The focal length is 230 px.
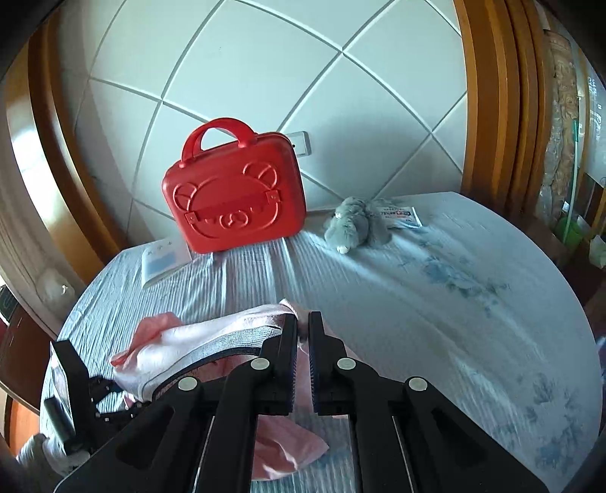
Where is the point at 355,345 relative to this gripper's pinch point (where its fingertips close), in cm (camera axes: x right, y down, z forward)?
(8.2, 9.8, 20.3)

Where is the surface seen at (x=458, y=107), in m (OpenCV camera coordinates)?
(0.583, -0.550, 0.579)

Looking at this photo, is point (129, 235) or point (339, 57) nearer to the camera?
point (339, 57)

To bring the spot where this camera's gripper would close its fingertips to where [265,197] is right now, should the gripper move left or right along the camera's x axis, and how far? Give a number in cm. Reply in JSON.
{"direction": "left", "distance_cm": 7.2}

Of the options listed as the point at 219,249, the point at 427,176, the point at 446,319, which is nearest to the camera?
the point at 446,319

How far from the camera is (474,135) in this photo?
1.899ft

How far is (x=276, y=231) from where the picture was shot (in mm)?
531

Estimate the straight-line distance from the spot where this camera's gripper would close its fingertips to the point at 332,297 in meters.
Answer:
0.288

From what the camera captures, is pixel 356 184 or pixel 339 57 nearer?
pixel 339 57

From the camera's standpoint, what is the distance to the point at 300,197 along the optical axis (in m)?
0.495

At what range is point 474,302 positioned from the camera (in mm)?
329

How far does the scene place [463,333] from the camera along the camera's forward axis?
0.969 feet

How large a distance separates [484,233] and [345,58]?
24.72 inches

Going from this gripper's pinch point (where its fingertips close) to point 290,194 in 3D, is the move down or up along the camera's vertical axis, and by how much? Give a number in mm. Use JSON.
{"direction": "up", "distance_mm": 164}

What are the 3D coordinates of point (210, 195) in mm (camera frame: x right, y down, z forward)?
(-186, -127, 447)

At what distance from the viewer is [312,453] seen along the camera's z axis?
213mm

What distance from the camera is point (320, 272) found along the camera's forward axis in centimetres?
46.1

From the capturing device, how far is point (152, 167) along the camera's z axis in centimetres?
70.8

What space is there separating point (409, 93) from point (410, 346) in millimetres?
755

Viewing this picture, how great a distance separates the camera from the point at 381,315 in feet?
1.186

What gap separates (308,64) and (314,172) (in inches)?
14.94

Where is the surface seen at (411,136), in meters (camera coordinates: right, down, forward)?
(0.395, -0.427, 0.689)

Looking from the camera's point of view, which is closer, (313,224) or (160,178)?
(313,224)

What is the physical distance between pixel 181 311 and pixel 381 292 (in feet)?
1.320

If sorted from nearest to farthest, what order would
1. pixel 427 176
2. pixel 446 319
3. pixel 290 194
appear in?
pixel 446 319 < pixel 290 194 < pixel 427 176

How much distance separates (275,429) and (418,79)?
3.139 ft

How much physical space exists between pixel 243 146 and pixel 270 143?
5.4cm
